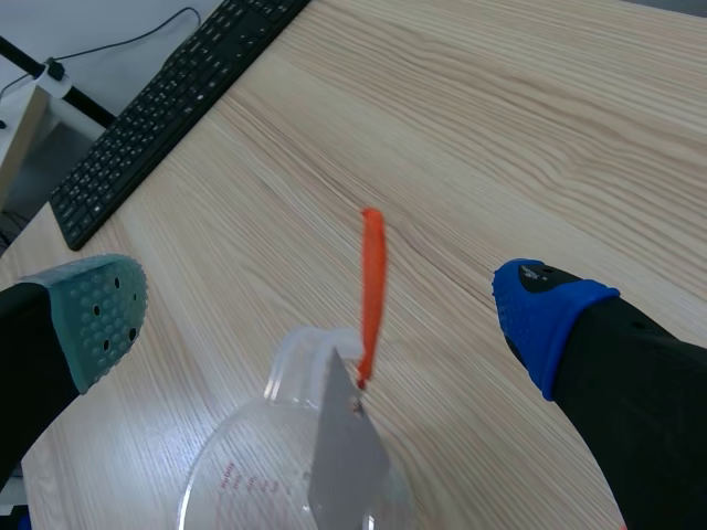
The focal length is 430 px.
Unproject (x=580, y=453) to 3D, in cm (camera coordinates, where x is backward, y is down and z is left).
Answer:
(-20.9, 9.3, -10.8)

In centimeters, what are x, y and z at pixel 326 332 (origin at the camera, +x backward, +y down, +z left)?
(-30.2, 4.9, 2.3)

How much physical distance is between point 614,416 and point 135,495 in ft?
1.180

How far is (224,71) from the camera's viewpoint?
0.478m

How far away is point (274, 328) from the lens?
0.325m

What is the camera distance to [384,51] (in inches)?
15.30

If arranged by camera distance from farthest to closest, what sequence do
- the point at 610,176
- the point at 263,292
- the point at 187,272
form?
1. the point at 187,272
2. the point at 263,292
3. the point at 610,176

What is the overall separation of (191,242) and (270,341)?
0.488 feet

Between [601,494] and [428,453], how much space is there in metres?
0.086

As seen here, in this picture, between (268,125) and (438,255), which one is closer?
(438,255)

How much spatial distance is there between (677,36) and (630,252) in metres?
0.151

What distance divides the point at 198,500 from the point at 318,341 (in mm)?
124

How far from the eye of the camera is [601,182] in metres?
0.256

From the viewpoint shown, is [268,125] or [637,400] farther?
[268,125]

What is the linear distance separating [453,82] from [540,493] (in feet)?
0.938

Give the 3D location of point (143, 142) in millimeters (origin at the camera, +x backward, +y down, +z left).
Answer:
(-495, -139, 250)

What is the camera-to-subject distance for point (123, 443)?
0.349 m

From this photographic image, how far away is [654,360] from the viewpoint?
66mm

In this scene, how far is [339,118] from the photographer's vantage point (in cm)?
38.1

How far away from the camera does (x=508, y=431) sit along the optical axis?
0.228m

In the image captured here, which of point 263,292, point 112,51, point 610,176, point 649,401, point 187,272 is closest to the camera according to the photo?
point 649,401

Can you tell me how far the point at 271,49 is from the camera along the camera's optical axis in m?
0.475

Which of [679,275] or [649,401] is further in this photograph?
[679,275]
